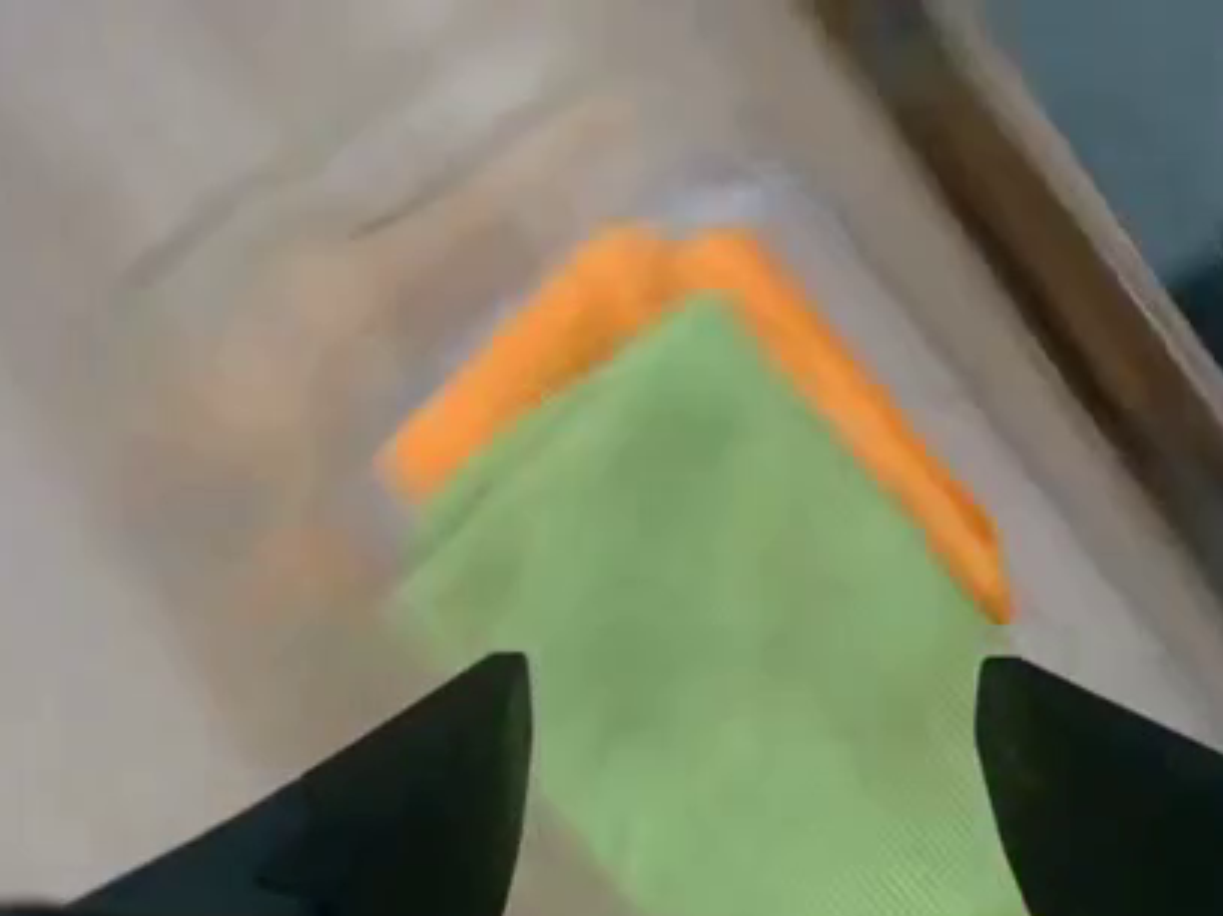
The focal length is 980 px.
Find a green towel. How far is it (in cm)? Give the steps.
Position in the image: (731, 650)
Edges: (587, 840), (936, 569)
Span in the image = √((936 − 587)² + (840 − 569)²) = 442 px
Actual span ≈ 9.5 cm
Depth = focal length × actual span ÷ span in the image = 980 × 9.5 ÷ 442 = 21.1 cm
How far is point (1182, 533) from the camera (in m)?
0.260
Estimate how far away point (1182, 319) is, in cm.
24.9
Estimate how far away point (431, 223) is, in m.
0.260
